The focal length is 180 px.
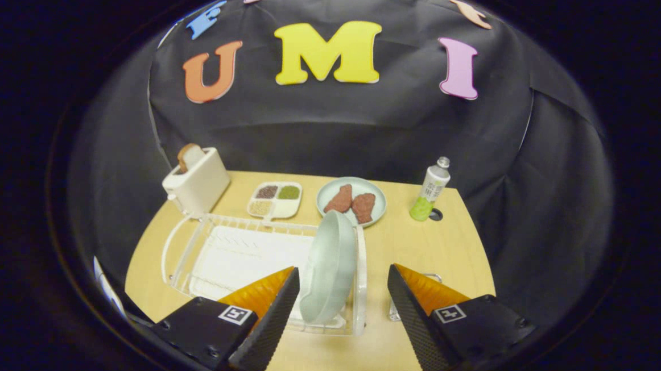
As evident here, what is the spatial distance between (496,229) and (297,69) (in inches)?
46.71

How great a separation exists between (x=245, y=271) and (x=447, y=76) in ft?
2.912

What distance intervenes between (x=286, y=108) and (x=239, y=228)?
0.473 m

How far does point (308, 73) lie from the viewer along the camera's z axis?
49.5 centimetres

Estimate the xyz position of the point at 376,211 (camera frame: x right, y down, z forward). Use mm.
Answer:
(129, 83, 496)

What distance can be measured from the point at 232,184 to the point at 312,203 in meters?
0.321

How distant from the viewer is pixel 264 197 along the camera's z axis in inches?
21.47

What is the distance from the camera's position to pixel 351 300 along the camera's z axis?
0.286 m

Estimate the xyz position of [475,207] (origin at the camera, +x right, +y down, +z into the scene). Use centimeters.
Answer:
(79.5, 12.2, 77.1)

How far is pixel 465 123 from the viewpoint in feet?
1.702

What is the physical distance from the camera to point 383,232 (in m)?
0.451

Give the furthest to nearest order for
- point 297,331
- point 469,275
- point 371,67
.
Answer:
point 371,67 → point 469,275 → point 297,331

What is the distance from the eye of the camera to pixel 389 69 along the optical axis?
0.454 m

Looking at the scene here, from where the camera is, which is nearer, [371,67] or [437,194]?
[437,194]

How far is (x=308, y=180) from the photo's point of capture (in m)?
0.645

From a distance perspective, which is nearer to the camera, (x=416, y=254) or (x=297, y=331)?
(x=297, y=331)

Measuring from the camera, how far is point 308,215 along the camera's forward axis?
1.634 feet
